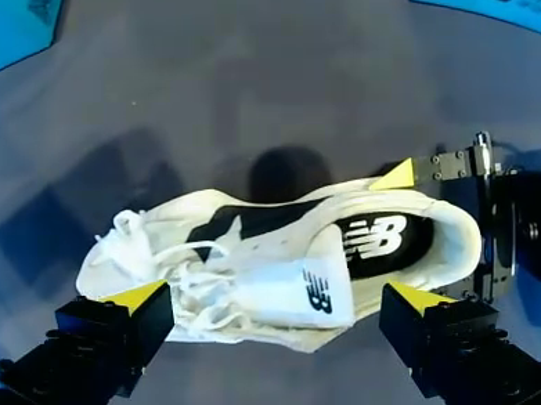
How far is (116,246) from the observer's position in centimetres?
17.5

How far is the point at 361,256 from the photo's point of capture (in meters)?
0.212

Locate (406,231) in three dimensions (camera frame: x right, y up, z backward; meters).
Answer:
(0.104, -0.024, -0.208)

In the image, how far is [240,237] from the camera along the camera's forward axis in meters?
0.166

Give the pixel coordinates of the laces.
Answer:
(162, 257)

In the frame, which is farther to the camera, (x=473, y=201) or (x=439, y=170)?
(x=473, y=201)

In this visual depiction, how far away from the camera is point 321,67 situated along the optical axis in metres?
0.240

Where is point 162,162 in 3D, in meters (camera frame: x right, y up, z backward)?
(-0.093, 0.033, -0.239)

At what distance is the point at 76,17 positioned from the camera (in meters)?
0.224

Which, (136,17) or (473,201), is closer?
(136,17)

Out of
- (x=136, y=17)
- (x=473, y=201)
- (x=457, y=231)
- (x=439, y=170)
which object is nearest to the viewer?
(x=457, y=231)

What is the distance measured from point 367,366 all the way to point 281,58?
314 mm

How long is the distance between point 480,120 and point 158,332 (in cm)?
33.8

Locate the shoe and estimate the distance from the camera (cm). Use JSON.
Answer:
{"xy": [282, 252], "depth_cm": 14.3}

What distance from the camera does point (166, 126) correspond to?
0.780ft

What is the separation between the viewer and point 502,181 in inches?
6.50

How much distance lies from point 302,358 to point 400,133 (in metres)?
0.233

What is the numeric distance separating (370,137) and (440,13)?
0.190 metres

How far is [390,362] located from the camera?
25.8 centimetres
